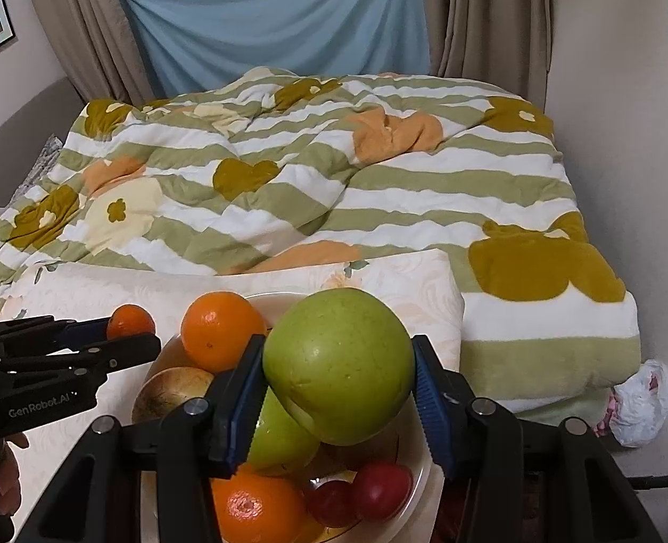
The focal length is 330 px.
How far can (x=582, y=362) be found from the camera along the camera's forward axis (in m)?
0.286

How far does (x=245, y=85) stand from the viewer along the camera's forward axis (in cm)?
100.7

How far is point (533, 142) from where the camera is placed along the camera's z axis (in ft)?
2.000

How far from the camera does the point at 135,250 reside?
2.041 feet

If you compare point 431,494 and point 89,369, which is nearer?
point 89,369

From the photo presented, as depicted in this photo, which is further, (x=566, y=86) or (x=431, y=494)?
(x=566, y=86)

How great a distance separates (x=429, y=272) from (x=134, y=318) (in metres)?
0.216

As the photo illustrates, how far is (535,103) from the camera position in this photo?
2.924ft

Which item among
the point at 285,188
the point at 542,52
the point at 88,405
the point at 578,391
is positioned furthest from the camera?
the point at 542,52

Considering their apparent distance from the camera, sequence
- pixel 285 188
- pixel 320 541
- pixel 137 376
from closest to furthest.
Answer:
pixel 320 541, pixel 137 376, pixel 285 188

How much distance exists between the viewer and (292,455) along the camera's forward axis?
0.447ft

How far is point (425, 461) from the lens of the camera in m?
0.150

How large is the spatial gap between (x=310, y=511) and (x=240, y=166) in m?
0.659

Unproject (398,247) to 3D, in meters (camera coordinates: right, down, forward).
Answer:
(0.093, -0.035, 0.463)

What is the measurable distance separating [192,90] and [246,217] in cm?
125.5

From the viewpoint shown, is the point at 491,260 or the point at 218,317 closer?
the point at 218,317

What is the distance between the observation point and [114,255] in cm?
63.7

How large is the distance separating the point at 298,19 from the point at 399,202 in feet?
3.385

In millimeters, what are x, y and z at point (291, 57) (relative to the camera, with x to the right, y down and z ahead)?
(-186, -916, 1177)

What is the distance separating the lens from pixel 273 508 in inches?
5.26

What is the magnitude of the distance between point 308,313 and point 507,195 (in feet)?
1.894

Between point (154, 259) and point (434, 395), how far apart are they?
62.4 cm

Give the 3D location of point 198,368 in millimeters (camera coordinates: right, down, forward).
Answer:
(-88, 63, 193)
